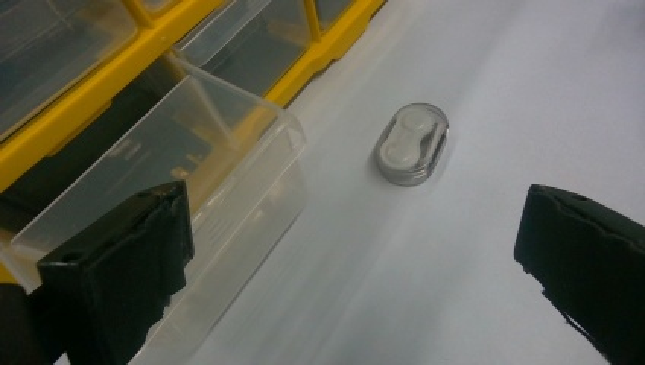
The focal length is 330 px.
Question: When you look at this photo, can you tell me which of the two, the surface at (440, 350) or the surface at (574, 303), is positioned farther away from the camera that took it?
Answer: surface at (440, 350)

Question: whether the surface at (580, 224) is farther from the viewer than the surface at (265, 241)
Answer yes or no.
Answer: no

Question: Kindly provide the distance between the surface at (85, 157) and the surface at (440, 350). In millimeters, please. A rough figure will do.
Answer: 222

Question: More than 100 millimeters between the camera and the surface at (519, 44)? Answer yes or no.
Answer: yes

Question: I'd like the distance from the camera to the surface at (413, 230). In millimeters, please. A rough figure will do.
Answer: 219

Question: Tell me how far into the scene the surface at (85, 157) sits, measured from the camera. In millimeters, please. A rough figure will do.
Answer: 179

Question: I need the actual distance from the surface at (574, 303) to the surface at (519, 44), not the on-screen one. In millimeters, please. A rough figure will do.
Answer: 282

